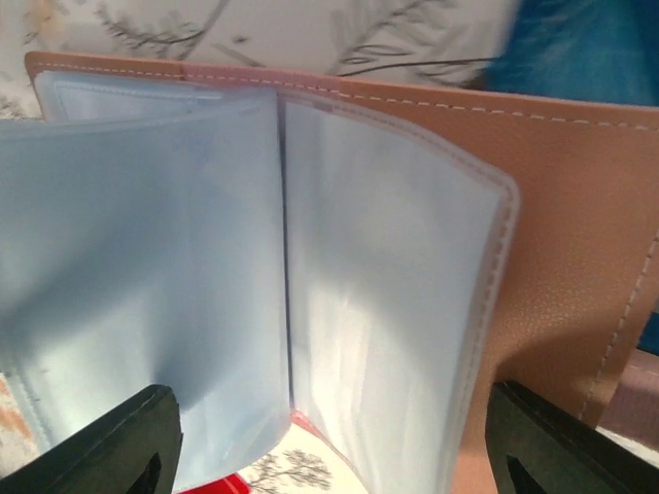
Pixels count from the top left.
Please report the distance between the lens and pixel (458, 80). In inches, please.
3.0

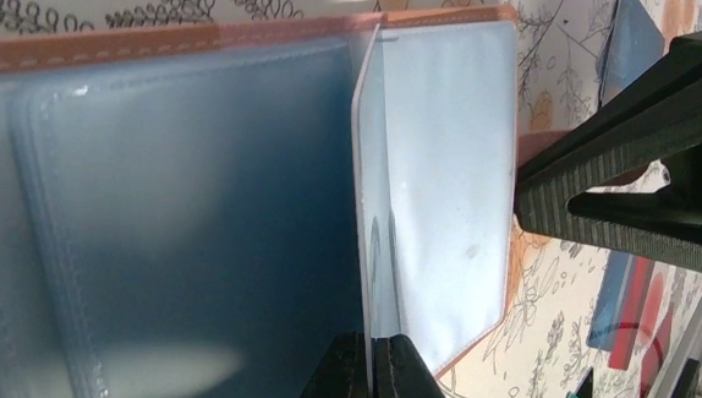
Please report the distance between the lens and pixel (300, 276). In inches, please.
3.9

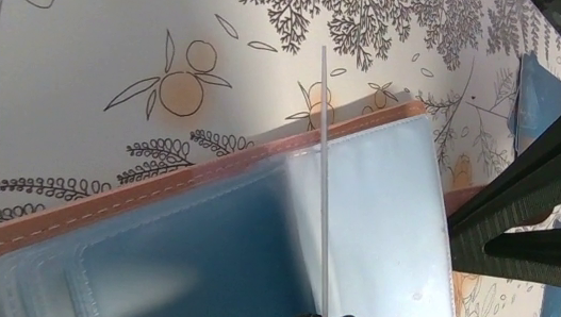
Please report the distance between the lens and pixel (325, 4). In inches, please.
5.7

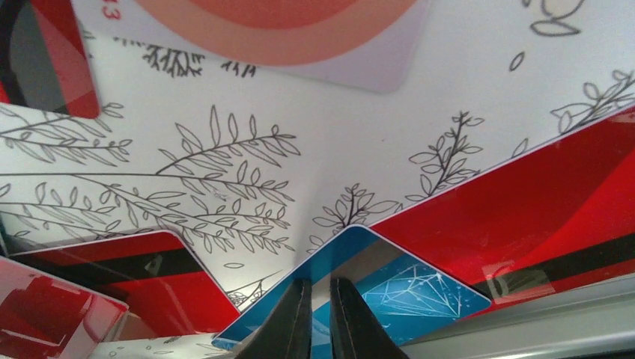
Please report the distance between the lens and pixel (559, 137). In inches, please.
2.4

